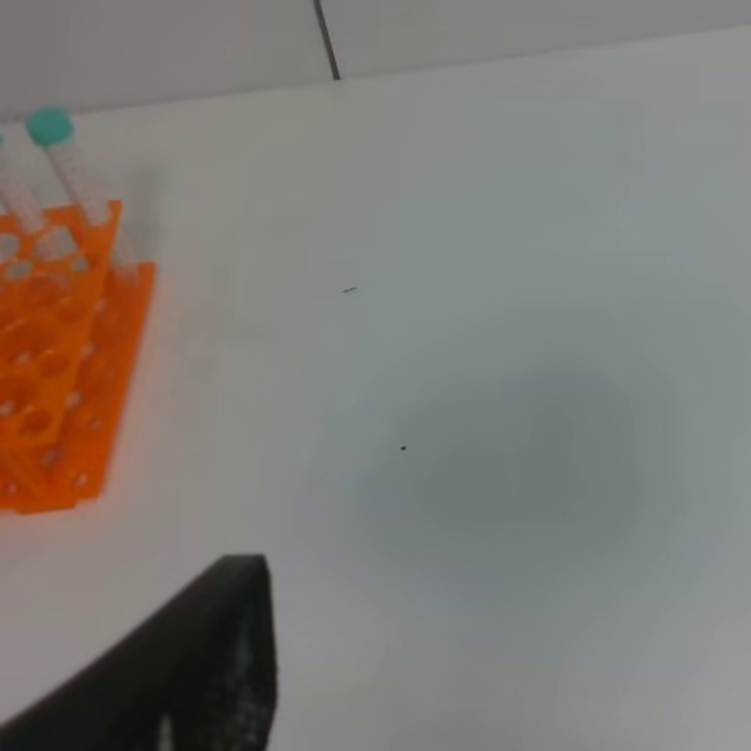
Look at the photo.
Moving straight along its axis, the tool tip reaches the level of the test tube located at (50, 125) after 38.4 cm.
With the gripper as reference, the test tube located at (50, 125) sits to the left.
